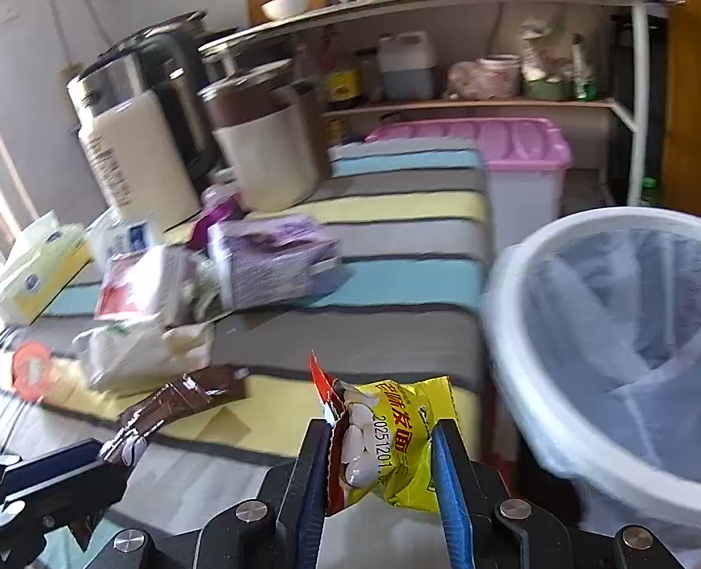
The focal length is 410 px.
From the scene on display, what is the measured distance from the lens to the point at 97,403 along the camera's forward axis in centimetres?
23.3

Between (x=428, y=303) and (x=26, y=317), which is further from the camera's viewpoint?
(x=26, y=317)

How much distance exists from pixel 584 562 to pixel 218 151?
0.446 meters

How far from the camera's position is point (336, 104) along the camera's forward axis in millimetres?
1242

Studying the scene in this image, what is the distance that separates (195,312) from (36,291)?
0.895 ft

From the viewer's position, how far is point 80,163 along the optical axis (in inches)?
49.32

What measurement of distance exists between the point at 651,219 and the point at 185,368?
0.341m

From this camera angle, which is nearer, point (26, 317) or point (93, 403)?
point (93, 403)

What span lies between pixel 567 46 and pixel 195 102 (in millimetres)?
1043

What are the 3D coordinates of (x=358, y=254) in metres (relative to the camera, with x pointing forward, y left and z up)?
(0.293, -0.005, 0.022)

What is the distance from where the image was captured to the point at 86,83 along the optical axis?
345 mm

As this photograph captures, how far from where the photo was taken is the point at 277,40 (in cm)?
117.4

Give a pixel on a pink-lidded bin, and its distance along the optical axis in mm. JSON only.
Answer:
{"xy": [515, 177], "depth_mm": 844}

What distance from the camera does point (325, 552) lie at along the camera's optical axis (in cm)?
13.3

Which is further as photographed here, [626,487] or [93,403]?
[93,403]

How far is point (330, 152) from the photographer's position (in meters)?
0.352

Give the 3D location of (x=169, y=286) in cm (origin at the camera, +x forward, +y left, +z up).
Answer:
(25.4, 12.0, 0.1)

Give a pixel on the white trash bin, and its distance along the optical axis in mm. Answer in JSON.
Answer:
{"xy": [675, 364], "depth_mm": 274}

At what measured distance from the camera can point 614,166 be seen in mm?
1079
